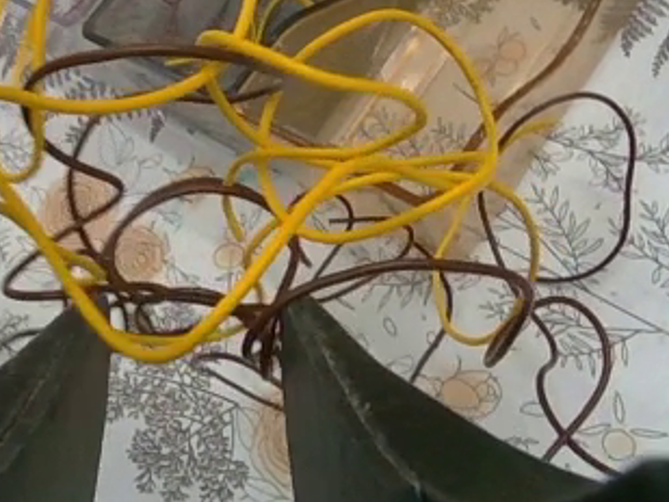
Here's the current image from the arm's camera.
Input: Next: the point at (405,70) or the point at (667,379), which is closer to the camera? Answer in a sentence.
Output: The nearer one is the point at (667,379).
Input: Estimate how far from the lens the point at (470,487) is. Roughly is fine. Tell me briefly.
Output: About 7 cm.
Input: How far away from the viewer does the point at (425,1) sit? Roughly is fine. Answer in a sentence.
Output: I'd say 35 cm.
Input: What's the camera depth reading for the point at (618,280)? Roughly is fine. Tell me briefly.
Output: Around 30 cm.
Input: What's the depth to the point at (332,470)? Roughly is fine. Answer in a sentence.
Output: I'd say 9 cm.
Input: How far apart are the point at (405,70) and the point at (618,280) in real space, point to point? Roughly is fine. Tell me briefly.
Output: Roughly 12 cm in a straight line.
